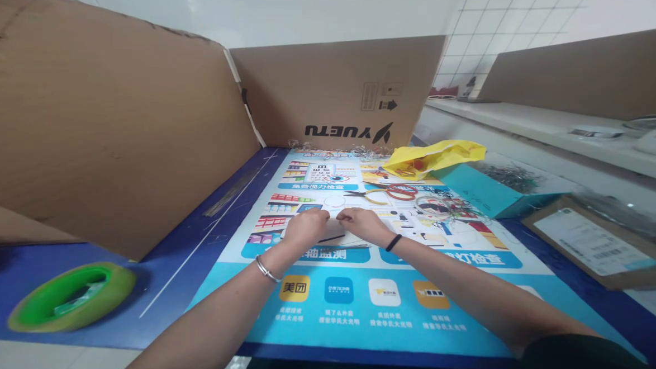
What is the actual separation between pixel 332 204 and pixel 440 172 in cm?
39.0

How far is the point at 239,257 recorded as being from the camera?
33.9 cm

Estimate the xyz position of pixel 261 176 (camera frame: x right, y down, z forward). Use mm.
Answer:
(-240, -40, 629)

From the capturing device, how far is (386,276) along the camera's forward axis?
0.30 metres

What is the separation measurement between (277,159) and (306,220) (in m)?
0.52

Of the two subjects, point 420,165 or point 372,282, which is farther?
point 420,165

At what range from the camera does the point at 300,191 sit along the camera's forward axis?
0.53m

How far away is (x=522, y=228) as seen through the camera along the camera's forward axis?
0.40 metres

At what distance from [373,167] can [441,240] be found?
15.40 inches

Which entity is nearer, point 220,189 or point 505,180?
point 505,180

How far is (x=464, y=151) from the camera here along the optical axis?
21.29 inches

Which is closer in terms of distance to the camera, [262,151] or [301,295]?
[301,295]

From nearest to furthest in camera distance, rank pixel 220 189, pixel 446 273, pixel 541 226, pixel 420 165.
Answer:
pixel 446 273 < pixel 541 226 < pixel 220 189 < pixel 420 165

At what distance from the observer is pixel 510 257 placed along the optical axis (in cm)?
33.4

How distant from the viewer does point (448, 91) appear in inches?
41.29

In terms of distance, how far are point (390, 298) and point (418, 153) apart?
0.50 m

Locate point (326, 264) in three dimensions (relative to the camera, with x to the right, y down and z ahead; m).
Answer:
(-0.003, 0.197, 0.320)

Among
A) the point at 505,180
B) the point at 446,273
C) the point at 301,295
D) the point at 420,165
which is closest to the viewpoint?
the point at 446,273

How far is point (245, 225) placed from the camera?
0.41 metres

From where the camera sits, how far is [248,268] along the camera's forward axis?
25.9 cm

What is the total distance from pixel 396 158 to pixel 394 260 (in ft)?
1.37

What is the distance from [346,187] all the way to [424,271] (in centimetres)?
33.9

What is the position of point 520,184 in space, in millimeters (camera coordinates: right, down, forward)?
(481, 2, 446)
